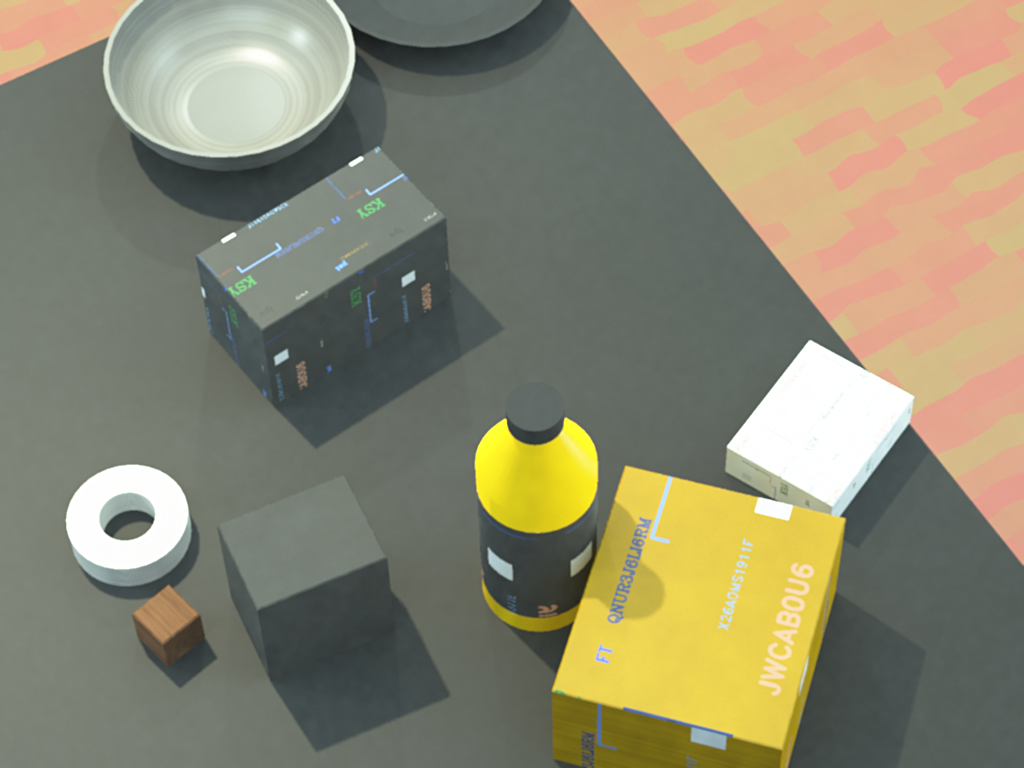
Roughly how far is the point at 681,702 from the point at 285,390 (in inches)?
13.07

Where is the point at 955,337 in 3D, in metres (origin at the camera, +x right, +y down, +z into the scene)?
(0.407, -0.043, 2.710)

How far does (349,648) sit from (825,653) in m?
0.260

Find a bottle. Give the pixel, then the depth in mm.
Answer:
(536,511), 1515 mm

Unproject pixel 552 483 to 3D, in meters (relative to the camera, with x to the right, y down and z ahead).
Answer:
(0.021, 0.051, 1.509)

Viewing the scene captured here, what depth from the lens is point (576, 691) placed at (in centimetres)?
150.9

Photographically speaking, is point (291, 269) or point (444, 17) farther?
point (444, 17)

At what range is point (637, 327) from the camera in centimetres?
173.0

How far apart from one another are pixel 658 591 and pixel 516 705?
11.1cm

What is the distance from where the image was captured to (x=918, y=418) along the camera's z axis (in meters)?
2.661

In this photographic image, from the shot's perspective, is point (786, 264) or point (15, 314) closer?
point (15, 314)

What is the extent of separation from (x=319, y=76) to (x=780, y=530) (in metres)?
0.458

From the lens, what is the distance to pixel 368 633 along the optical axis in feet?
5.277

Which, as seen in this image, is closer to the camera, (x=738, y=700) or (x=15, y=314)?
(x=738, y=700)

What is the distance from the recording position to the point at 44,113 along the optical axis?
1.830m

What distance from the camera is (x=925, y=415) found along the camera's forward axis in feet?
8.736

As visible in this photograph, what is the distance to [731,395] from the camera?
5.584 feet

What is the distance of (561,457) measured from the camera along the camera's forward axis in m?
1.506
